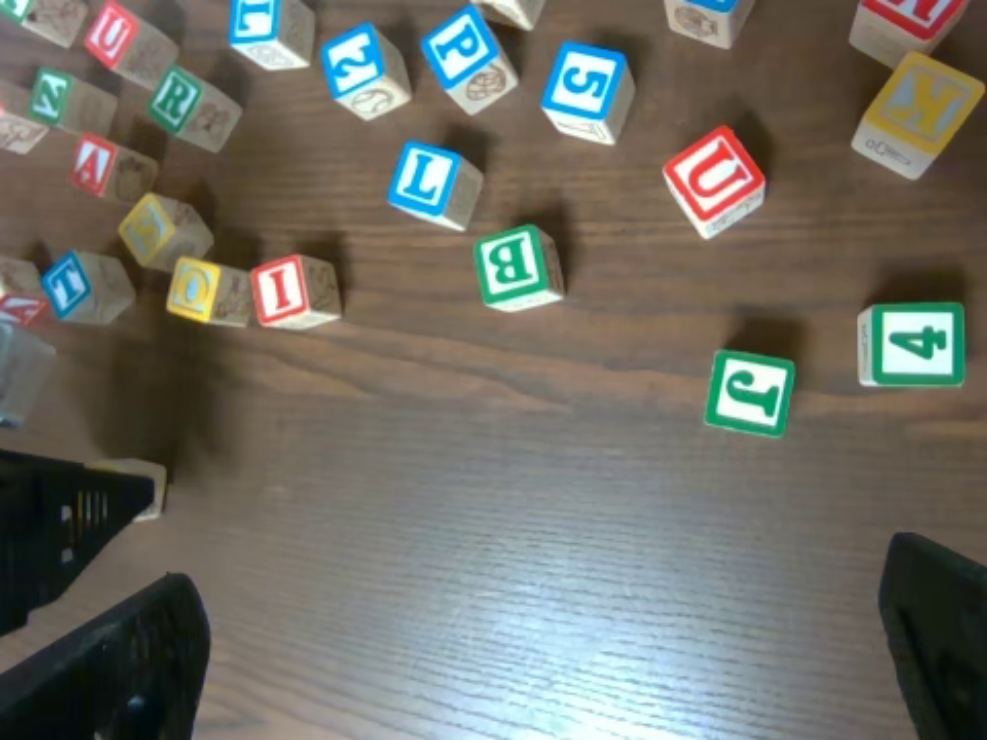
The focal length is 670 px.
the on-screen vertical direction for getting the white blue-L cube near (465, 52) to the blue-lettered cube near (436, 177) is down
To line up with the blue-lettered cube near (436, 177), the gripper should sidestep left.
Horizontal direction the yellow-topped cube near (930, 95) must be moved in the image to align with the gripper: left.
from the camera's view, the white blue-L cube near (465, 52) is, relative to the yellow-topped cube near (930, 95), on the left.
